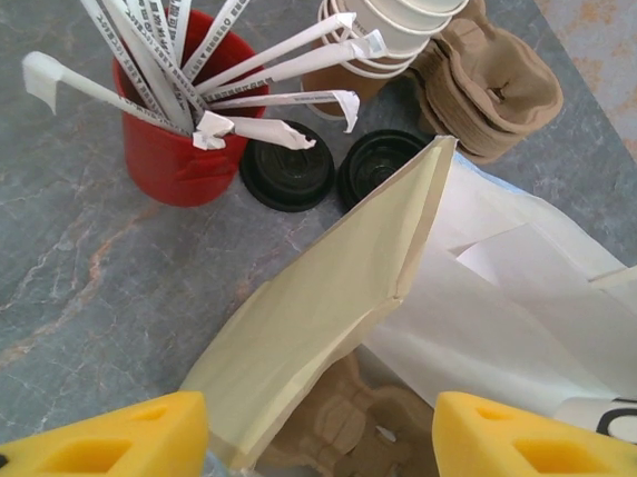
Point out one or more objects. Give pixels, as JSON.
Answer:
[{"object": "cream side wall", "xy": [331, 304]}, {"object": "brown cup carrier", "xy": [381, 448]}]

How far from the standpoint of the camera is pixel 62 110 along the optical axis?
1.162ft

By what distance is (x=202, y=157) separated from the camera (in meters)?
0.278

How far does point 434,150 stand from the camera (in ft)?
0.425

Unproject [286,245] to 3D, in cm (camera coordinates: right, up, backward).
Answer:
(-2.8, -0.6, -38.7)

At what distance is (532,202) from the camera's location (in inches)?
5.57

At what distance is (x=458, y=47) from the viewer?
402 mm

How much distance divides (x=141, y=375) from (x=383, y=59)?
30.0cm

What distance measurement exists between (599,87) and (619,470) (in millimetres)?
745

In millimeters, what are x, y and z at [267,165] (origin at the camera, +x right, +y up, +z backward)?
(-44, 64, -382)

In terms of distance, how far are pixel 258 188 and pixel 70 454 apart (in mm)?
325

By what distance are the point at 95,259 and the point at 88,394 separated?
9.8cm

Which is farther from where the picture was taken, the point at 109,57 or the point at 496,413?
the point at 109,57

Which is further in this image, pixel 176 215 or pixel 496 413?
pixel 176 215

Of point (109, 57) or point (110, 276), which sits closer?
point (110, 276)

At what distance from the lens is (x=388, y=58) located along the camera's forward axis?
338 mm

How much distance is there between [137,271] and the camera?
0.338m

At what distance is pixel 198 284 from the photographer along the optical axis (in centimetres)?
35.2
